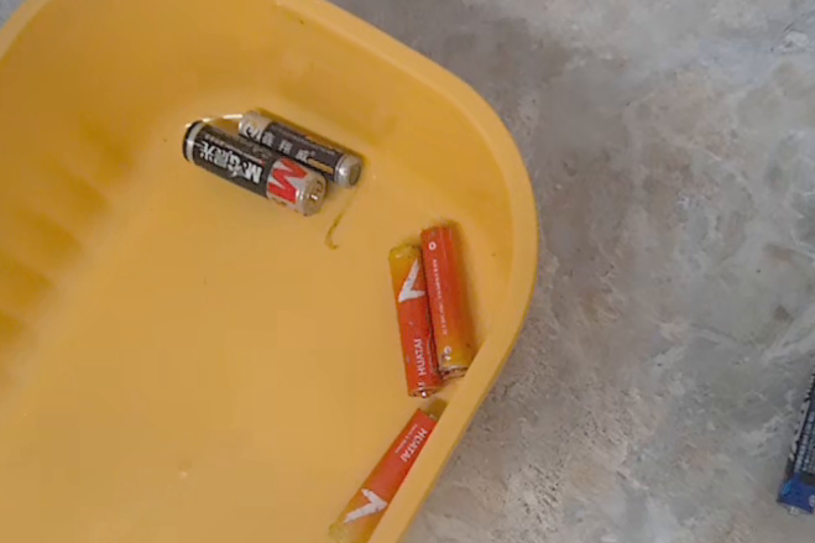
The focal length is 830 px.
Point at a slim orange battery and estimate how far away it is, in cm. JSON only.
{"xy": [419, 353], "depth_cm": 25.6}
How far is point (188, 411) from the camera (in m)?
0.27
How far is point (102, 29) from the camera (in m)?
0.26
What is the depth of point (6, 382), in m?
0.28
